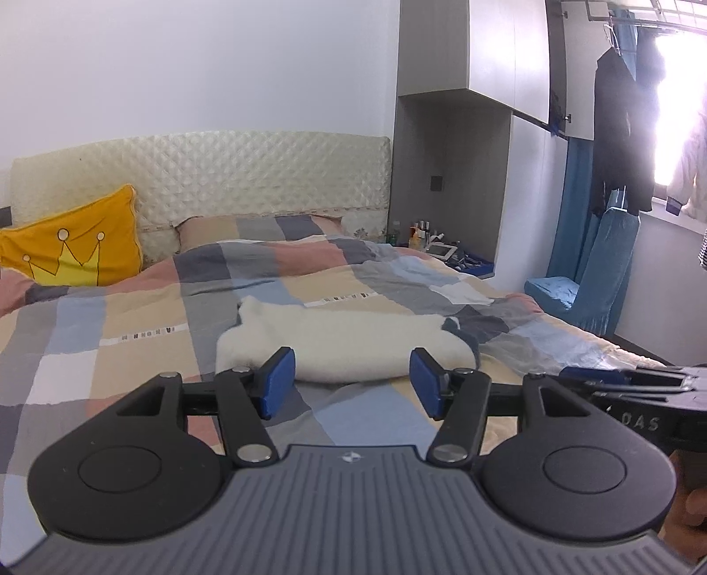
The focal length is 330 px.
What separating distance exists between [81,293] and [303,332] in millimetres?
727

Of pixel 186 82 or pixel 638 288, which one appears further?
pixel 638 288

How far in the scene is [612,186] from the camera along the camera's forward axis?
3.598 feet

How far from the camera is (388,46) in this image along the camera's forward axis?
1.440m

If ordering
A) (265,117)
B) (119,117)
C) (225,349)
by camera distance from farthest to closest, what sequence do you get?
(265,117), (119,117), (225,349)

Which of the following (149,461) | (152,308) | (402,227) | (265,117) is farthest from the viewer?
(402,227)

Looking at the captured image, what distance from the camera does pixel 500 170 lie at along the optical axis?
1.481m

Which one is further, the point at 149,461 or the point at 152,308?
the point at 152,308

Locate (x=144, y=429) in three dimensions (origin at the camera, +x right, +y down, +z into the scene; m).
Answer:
(-0.049, 0.035, 0.061)

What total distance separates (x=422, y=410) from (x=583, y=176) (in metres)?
2.030

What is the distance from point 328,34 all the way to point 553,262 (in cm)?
195.5

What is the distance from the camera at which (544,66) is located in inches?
53.16

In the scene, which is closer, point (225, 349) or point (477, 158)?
point (225, 349)

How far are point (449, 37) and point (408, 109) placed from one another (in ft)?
1.548

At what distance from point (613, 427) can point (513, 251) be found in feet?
6.007

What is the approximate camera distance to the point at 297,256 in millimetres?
1103

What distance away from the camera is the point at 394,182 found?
1659 millimetres

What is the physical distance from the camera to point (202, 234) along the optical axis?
1.124 metres

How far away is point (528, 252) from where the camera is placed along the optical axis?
1.781m

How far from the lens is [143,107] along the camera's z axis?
1.021 meters

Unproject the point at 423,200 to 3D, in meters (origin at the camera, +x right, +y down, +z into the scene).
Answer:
(0.391, -0.436, 1.804)

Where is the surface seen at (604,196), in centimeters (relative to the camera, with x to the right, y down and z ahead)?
(105.2, -34.3, 106.7)

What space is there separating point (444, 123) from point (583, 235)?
1170 millimetres
